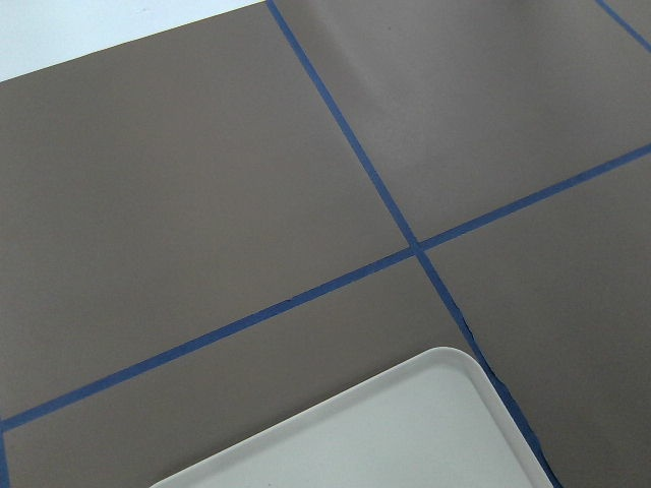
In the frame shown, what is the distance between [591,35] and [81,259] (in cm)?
64.8

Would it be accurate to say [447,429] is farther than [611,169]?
No

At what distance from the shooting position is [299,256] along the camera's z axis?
460mm

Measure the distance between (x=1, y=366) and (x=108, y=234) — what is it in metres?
0.148

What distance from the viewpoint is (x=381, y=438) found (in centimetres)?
38.7

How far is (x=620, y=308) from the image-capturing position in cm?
43.5

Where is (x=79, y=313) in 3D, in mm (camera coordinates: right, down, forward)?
(-227, 62, 436)

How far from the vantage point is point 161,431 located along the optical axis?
1.285ft

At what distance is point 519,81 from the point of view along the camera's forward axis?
21.92 inches

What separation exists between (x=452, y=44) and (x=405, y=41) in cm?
5.8

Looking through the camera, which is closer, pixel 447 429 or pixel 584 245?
pixel 447 429

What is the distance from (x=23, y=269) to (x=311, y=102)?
1.134ft

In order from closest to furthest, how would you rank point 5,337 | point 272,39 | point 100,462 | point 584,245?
point 100,462, point 5,337, point 584,245, point 272,39

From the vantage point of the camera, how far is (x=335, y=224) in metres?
0.476

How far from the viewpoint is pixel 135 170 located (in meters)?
0.505

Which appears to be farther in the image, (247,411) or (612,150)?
(612,150)

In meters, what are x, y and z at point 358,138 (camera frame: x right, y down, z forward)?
(0.036, -0.119, 0.522)

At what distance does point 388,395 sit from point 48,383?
294mm

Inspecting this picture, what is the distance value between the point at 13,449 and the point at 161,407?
12.2 cm

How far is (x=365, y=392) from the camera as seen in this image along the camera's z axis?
401 mm

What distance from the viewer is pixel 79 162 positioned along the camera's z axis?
20.10 inches

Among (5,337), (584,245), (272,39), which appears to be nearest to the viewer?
(5,337)

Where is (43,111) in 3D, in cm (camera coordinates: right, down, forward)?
(-32.5, -15.6, 54.2)
